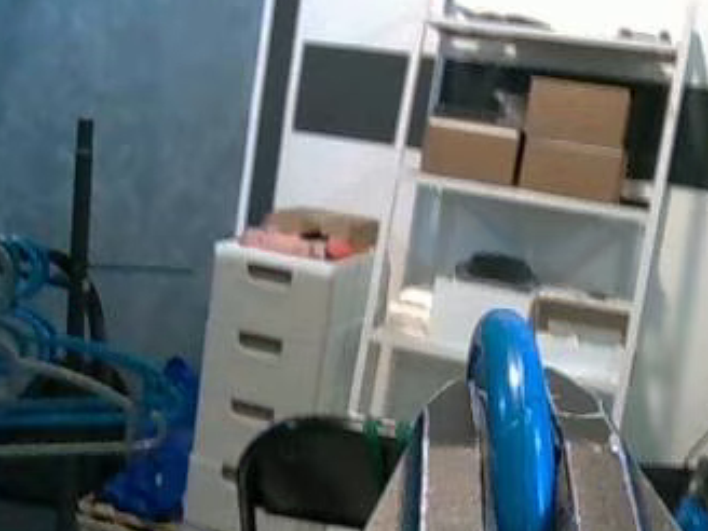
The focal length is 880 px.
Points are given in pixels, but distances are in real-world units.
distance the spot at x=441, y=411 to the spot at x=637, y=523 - 1 inch
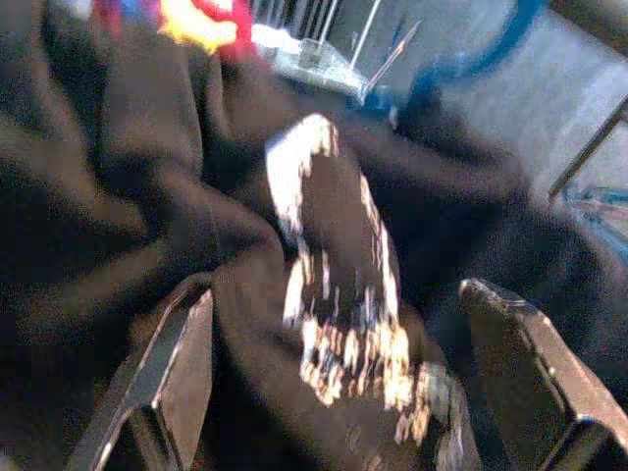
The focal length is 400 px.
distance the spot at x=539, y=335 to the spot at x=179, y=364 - 3 inches
